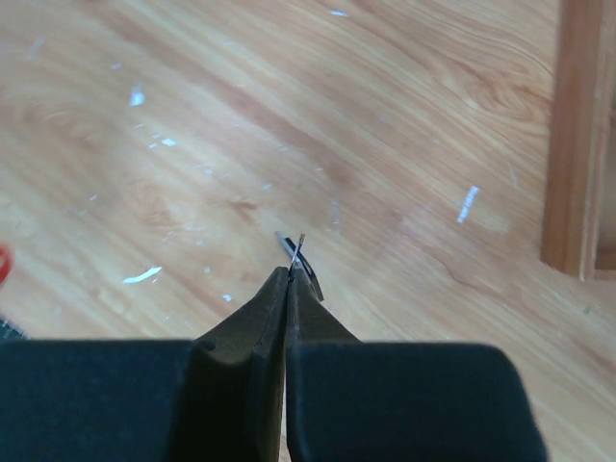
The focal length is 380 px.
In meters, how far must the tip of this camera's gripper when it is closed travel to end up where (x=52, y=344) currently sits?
0.12

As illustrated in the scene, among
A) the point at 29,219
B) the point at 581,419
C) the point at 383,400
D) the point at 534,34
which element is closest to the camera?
the point at 383,400

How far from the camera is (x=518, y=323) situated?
0.26 meters

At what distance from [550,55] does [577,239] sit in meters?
0.12

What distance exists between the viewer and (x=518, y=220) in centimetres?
25.1

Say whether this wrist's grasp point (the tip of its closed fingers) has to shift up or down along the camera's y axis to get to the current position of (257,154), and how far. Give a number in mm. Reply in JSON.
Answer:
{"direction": "up", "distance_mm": 73}

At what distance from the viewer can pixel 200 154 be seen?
0.28 meters

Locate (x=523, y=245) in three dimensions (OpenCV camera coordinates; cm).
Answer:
(14.8, 1.2, 25.2)

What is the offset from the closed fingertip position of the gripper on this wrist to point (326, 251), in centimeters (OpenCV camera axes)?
(2.2, -0.3, 12.4)

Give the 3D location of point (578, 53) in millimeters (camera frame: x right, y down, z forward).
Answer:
(156, -100, 212)

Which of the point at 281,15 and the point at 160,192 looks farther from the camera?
the point at 160,192

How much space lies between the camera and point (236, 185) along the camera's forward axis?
27.7cm

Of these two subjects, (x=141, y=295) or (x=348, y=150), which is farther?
(x=141, y=295)

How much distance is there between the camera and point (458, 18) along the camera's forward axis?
242mm

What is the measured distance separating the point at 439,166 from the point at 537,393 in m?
0.17

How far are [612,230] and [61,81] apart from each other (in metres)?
0.41

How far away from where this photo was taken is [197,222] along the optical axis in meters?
0.28

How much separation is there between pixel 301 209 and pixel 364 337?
0.10 metres

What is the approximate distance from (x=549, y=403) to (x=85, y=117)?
0.40m

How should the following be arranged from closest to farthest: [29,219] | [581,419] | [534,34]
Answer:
[534,34] < [581,419] < [29,219]

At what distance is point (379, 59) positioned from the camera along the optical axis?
0.25 m

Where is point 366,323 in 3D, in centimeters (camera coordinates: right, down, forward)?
(4.5, 7.0, 27.5)

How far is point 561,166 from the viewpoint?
22.7 centimetres

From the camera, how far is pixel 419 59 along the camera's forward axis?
9.78 inches

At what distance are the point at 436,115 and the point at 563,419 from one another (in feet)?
0.76

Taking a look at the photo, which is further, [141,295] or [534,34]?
[141,295]

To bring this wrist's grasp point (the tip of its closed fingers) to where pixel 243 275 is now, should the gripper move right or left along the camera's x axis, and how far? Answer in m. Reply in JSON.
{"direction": "left", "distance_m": 0.040}
